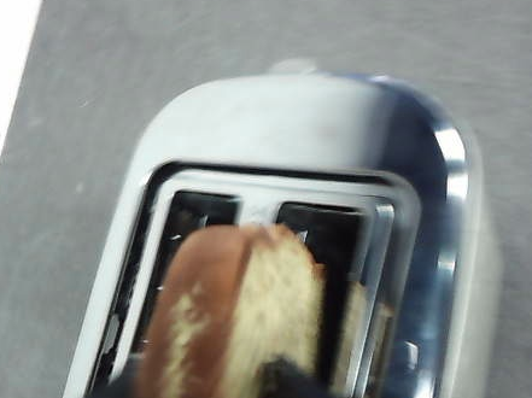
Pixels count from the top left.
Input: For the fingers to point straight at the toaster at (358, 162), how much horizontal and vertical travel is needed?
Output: That's 57mm to the right and 34mm up.
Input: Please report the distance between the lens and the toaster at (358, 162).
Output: It's 209mm away.
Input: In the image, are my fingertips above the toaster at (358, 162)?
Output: No.
